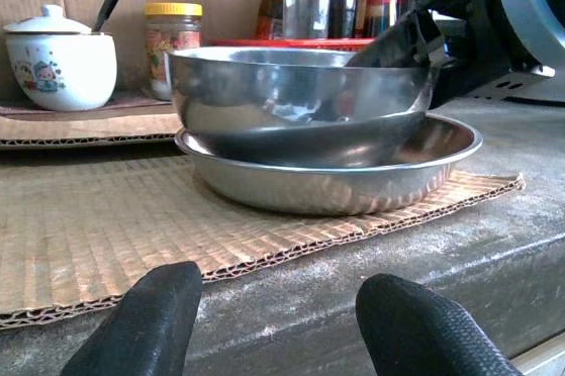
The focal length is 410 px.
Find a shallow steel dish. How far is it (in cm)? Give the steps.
Position in the image: (369, 187)
Endpoints: (202, 176), (457, 161)
Apparent size = sqrt((457 - 202)^2 + (176 - 161)^2) = 255 px
Physical size: about 11.8 cm
Depth = focal length * physical size / apparent size = 410 * 11.8 / 255 = 19.0 cm
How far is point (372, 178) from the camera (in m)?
0.17
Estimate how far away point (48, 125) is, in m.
0.35
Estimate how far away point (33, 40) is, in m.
0.43
